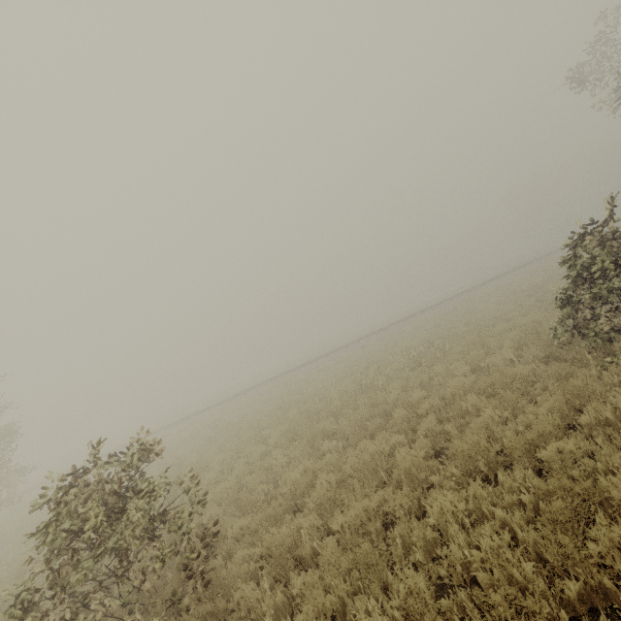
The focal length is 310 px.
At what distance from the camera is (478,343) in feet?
38.6

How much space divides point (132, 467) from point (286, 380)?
67.2 ft

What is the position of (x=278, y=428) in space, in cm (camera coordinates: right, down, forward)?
(-118, 442, 1163)

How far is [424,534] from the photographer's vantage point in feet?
14.4

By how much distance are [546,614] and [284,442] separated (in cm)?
838

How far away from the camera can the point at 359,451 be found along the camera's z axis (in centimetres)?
759

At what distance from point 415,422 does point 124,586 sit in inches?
281

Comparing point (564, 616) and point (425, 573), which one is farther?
point (425, 573)

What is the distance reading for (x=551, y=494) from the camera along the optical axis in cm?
383

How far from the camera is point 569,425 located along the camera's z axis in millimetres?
5680

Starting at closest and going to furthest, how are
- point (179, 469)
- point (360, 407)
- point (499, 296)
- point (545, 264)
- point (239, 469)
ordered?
point (239, 469) < point (360, 407) < point (179, 469) < point (499, 296) < point (545, 264)

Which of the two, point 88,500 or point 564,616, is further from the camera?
point 88,500

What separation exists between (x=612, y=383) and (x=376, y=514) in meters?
5.06

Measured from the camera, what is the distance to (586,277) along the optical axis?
652 cm

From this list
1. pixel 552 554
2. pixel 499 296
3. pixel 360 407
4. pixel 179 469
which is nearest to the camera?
pixel 552 554

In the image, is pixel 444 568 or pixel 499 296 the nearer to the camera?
pixel 444 568

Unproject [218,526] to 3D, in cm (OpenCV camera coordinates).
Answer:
(-199, 469, 675)

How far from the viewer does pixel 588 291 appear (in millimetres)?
6496

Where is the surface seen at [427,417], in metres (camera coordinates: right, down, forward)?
(2.86, 2.62, 7.59)

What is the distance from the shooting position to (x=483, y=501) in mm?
4273
